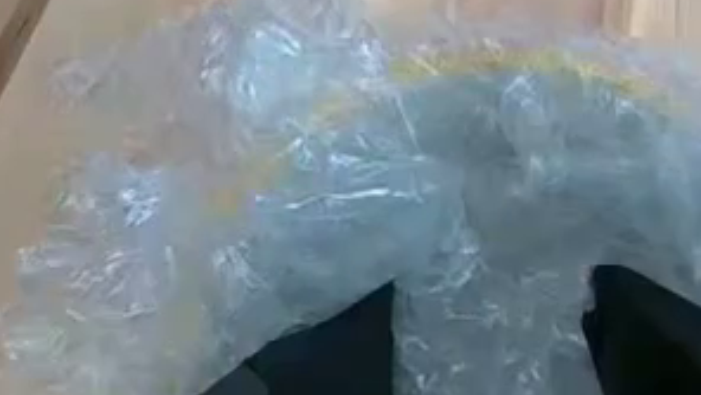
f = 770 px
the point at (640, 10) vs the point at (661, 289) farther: The point at (640, 10)
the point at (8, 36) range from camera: 22.0 cm
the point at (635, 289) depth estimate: 9.3 cm
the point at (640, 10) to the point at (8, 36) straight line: 17.7 cm
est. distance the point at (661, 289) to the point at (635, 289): 0.4 cm
